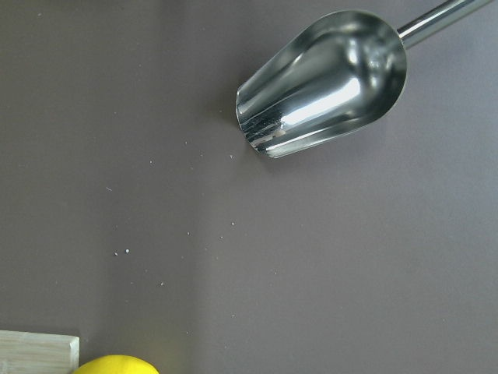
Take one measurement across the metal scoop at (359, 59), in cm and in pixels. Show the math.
Actual size ≈ 9.3 cm
Edges: (323, 16), (395, 102)
Size in pixels = √((395 − 323)² + (102 − 16)²) = 112 px
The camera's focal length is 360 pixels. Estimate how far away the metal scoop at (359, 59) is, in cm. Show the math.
Distance from the camera = focal length × actual size ÷ size in pixels = 360 × 9.3 ÷ 112 = 29.9 cm
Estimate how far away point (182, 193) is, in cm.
34.0
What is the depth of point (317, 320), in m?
0.343
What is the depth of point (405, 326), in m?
0.343
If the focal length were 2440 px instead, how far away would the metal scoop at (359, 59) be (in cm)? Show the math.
Distance from the camera = focal length × actual size ÷ size in pixels = 2440 × 9.3 ÷ 112 = 202.6 cm
